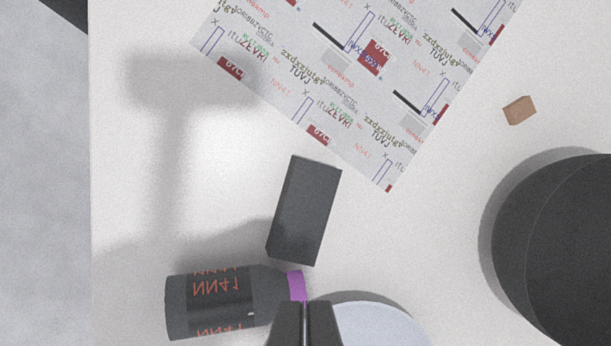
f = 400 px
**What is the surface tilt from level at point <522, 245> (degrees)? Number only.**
89

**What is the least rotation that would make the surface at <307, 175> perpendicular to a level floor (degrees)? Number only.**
90

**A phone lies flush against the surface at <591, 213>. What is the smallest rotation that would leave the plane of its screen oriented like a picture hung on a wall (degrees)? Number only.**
45

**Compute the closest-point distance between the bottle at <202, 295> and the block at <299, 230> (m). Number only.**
0.006

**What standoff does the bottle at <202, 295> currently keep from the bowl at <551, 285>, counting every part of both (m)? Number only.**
0.163

